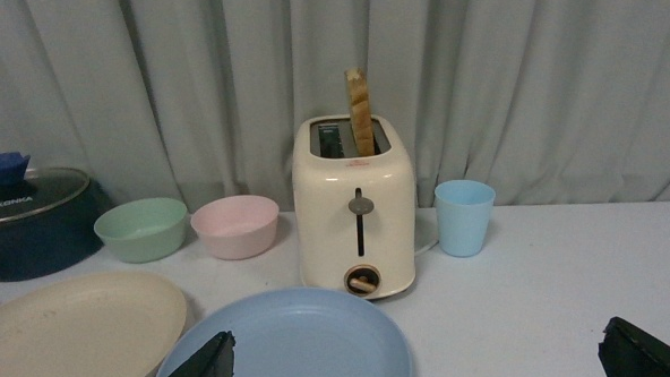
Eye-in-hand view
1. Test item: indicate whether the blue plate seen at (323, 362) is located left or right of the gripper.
It's left for the blue plate seen at (323, 362).
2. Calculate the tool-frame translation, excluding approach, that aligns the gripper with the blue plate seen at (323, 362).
Go 4.6 cm to the left and 24.6 cm down.
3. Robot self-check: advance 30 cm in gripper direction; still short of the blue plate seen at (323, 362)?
Nope.
